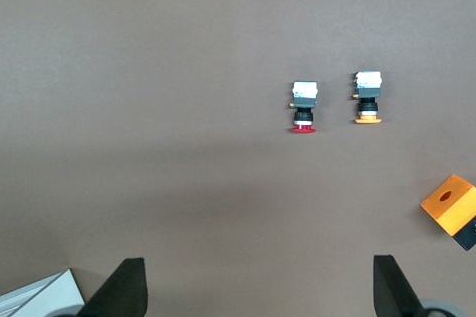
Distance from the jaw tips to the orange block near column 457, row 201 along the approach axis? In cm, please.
Around 36.0 cm forward.
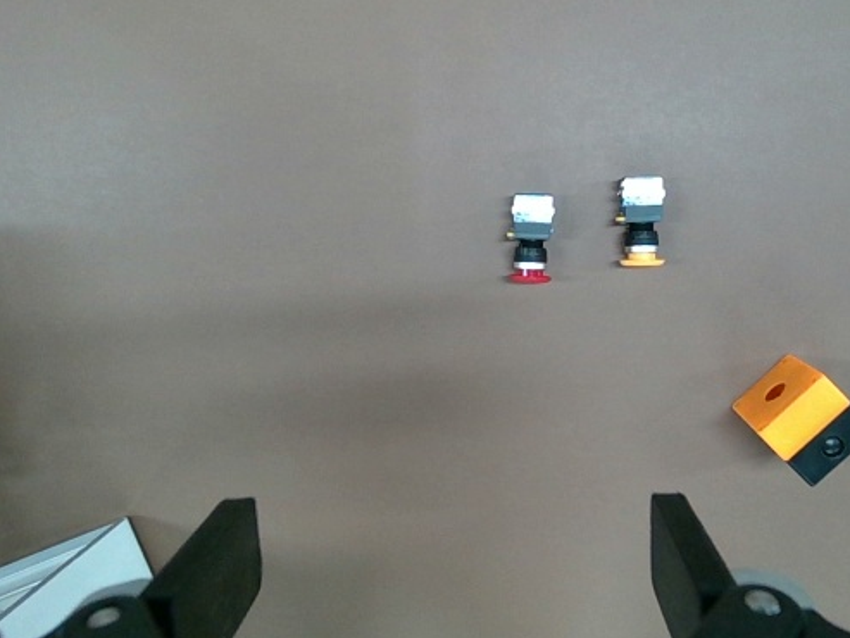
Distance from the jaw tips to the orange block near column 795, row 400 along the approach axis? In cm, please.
Around 36.0 cm forward.
